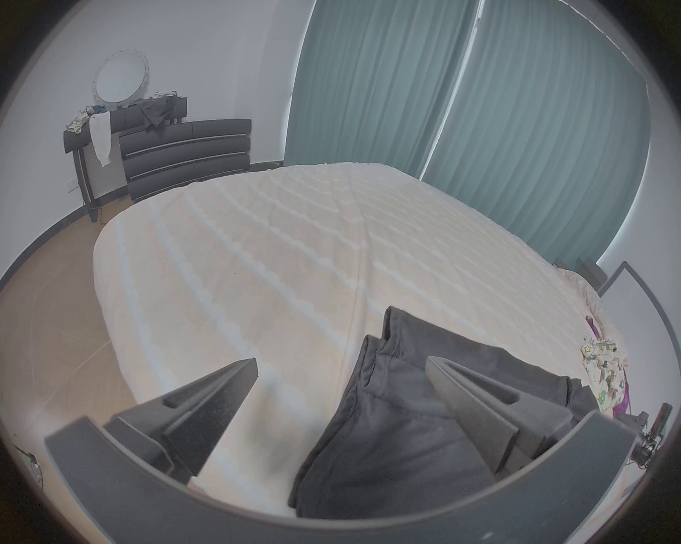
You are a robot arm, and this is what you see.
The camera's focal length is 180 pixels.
the spot at pixel column 204, row 315/the spot at pixel column 283, row 165 closer to camera	the spot at pixel column 204, row 315
depth of the spot at pixel column 447, row 273	13.1 inches
depth offset the spot at pixel column 323, row 226 relative to the spot at pixel column 342, row 264	2.6 inches
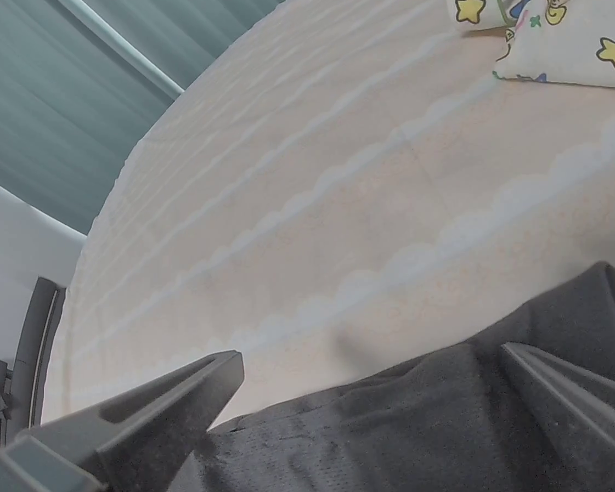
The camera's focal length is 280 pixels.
the spot at pixel column 156, row 105/the spot at pixel column 429, row 5 closer to camera	the spot at pixel column 429, row 5
depth of the spot at pixel column 320, row 194	7.1 inches
depth offset the spot at pixel column 315, row 232 relative to the spot at pixel column 483, row 308	3.0 inches
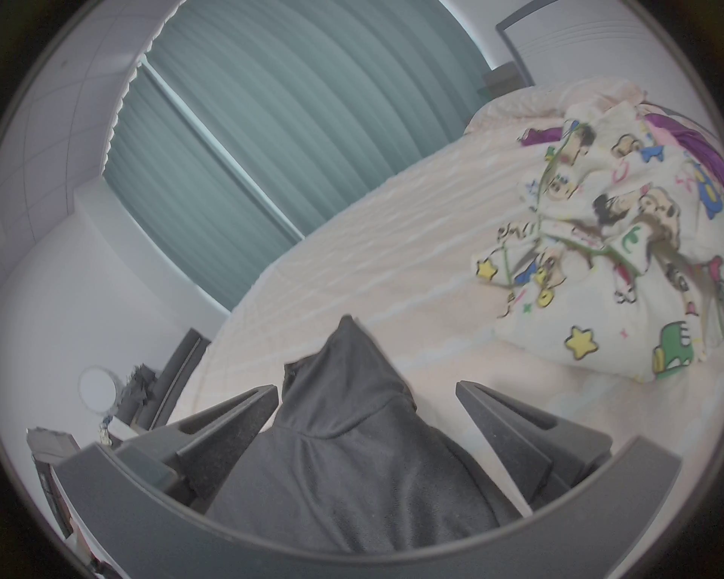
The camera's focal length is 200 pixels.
the spot at pixel column 332, row 207/the spot at pixel column 316, row 343 closer to camera	the spot at pixel column 316, row 343
depth of the spot at pixel column 497, row 198	10.2 inches
